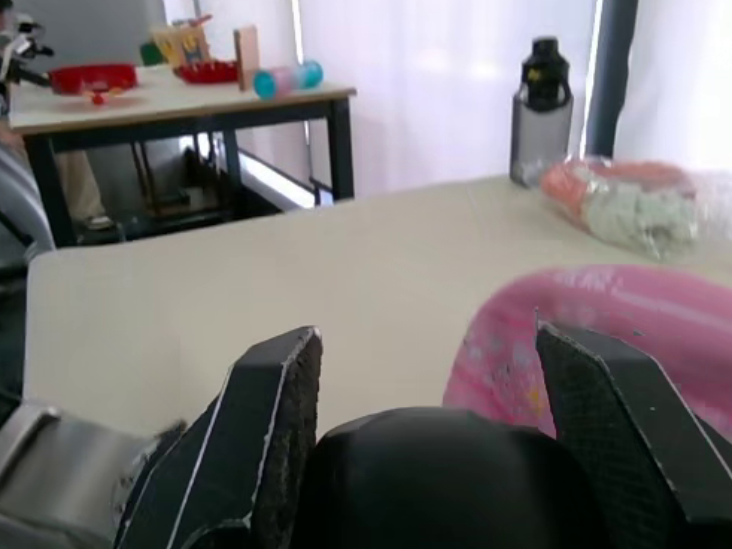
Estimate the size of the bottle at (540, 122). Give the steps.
Actual size ≈ 20.0 cm
Edge pixels: (537, 177), (547, 37)
Apparent size = √((547 − 537)² + (177 − 37)²) = 140 px
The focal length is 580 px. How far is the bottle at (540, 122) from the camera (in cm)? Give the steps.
Distance from the camera = focal length × actual size / apparent size = 580 × 20.0 / 140 = 82.9 cm
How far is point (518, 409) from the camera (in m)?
0.29
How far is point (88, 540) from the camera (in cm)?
25.0
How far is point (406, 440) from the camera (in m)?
0.08
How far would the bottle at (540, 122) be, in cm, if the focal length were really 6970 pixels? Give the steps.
Distance from the camera = focal length × actual size / apparent size = 6970 × 20.0 / 140 = 995.7 cm
